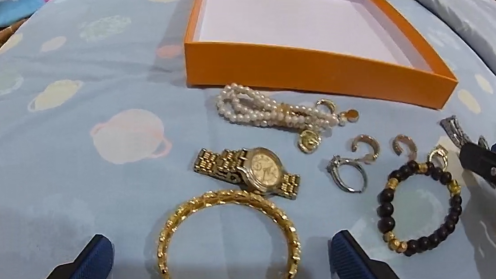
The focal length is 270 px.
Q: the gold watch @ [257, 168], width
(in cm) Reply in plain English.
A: For the gold watch @ [257, 168], the width is 2 cm.
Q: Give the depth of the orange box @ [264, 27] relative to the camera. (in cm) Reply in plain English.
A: The orange box @ [264, 27] sits 22 cm from the camera.
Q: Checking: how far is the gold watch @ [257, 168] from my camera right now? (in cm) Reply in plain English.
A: Seen from the camera, the gold watch @ [257, 168] lies at a depth of 13 cm.
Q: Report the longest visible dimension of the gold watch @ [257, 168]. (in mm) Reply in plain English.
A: The length of the gold watch @ [257, 168] is about 52 mm.
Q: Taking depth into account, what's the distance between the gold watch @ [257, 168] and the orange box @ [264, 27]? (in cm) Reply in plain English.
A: distance from the gold watch @ [257, 168] to the orange box @ [264, 27] is roughly 16 cm
